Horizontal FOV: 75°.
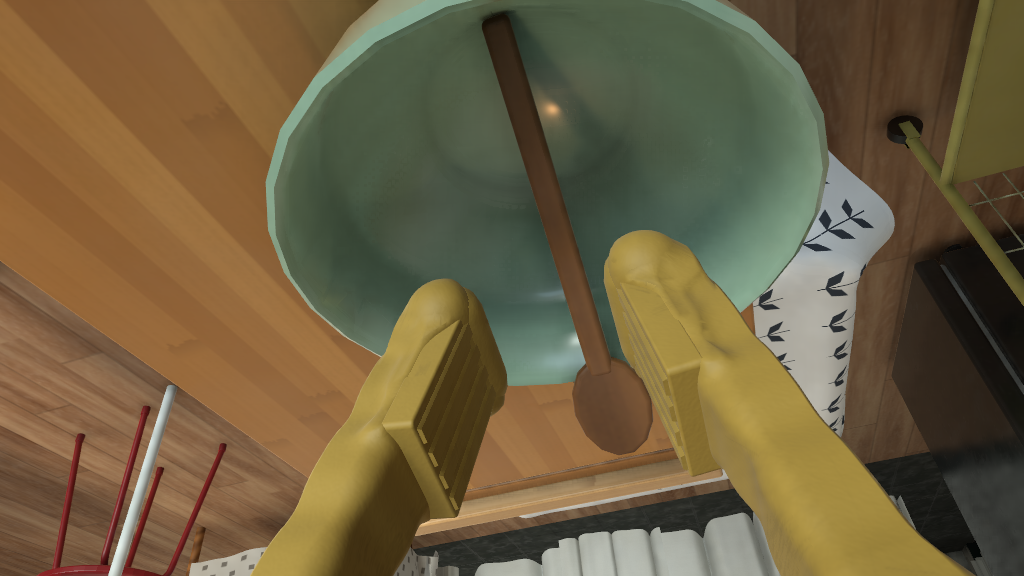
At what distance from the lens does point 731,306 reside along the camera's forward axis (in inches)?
4.12

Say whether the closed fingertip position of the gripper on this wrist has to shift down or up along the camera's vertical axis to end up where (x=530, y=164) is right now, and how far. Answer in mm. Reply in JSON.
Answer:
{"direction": "up", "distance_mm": 41}

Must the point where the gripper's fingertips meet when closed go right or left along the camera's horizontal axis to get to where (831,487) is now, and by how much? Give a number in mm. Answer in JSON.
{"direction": "right", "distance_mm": 26}

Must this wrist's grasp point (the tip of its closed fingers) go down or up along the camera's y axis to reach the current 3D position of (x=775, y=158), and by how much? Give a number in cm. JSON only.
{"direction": "up", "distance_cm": 4.0}

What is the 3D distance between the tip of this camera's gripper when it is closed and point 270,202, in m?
0.07

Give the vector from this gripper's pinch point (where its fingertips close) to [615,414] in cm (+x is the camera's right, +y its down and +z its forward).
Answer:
(2.5, 3.4, 7.6)

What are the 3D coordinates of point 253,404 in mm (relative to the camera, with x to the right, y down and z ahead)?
(-128, 58, 329)

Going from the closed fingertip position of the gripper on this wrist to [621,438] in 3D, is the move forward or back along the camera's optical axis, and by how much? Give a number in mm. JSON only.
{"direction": "forward", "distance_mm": 79}

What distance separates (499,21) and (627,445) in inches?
5.27

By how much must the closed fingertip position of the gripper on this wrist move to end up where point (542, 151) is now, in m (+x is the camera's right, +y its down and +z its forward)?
(0.000, -0.045, 0.051)

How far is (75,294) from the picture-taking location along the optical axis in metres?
0.26

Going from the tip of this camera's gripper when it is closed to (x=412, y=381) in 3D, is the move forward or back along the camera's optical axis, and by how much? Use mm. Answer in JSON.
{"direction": "back", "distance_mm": 25}

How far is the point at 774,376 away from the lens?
0.09 metres

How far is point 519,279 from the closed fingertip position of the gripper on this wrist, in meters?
0.10

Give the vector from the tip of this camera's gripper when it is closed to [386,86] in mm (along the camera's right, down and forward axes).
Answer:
(-42, -61, 44)

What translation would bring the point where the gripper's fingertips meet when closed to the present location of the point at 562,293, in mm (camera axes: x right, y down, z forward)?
(9, -5, 94)

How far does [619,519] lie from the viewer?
2.83 m

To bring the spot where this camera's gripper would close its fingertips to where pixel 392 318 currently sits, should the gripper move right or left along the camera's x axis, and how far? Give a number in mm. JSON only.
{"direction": "left", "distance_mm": 45}
